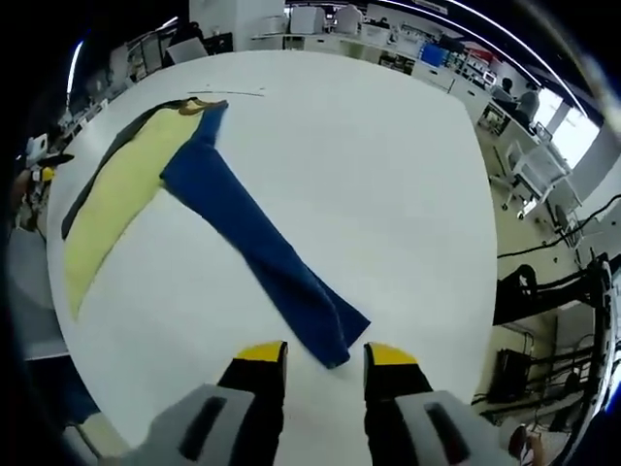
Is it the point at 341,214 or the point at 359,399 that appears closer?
the point at 359,399

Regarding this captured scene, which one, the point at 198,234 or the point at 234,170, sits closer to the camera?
the point at 198,234

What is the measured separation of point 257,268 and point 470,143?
1.608ft

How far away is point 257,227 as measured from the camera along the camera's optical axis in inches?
6.90

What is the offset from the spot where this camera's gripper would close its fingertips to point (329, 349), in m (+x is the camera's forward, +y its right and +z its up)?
(0.009, -0.006, -0.019)

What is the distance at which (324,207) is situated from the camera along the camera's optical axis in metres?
0.197

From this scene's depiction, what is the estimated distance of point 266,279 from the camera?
0.519 ft

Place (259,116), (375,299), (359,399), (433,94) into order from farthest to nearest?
1. (433,94)
2. (259,116)
3. (375,299)
4. (359,399)

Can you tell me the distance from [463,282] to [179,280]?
27.7cm

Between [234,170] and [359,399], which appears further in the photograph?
[234,170]

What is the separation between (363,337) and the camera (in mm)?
146

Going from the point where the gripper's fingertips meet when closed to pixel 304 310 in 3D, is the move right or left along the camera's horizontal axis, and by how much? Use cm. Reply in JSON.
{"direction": "left", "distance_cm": 2.4}

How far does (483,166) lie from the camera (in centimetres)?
28.8

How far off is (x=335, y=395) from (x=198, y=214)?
0.680 feet

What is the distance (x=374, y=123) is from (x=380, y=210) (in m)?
0.187

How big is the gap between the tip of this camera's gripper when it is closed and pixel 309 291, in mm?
39

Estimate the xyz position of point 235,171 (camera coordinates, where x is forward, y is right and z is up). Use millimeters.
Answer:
(210, -100, 89)

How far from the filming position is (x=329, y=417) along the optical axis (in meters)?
0.115

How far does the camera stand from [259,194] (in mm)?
197

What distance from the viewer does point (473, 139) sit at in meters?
0.341

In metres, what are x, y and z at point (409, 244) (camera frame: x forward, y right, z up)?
(0.188, 0.087, 0.004)

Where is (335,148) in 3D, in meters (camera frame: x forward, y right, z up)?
(0.241, 0.018, 0.129)

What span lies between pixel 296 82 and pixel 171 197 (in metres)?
0.389

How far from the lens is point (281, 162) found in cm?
22.0

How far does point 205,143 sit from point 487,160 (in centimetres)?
283.7

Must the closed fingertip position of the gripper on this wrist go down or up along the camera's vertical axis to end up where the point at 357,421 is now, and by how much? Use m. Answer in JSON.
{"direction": "down", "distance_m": 0.079}

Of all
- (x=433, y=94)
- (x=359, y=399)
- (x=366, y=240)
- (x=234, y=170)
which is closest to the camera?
(x=359, y=399)
